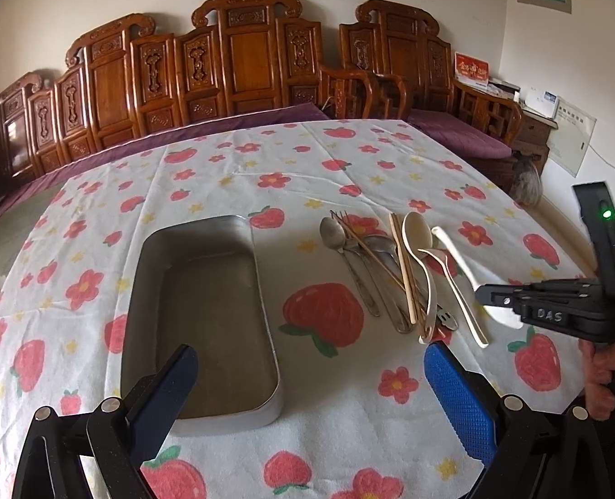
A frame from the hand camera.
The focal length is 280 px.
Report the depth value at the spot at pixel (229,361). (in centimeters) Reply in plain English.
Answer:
The z-distance from the camera to the spot at pixel (229,361) is 22.7 centimeters.
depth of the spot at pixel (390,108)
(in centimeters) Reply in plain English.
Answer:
The spot at pixel (390,108) appears at a camera distance of 92.2 centimeters.
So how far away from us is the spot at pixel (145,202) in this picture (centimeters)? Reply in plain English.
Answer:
The depth of the spot at pixel (145,202) is 42.8 centimeters.
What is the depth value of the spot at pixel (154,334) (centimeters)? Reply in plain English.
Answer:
Along the camera's viewing axis, the spot at pixel (154,334) is 23.7 centimeters out.
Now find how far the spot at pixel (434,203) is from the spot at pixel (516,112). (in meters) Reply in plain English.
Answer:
From the spot at pixel (516,112) to the spot at pixel (434,203) it is 1.073 meters.
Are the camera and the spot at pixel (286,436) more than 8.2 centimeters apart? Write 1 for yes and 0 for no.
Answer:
1
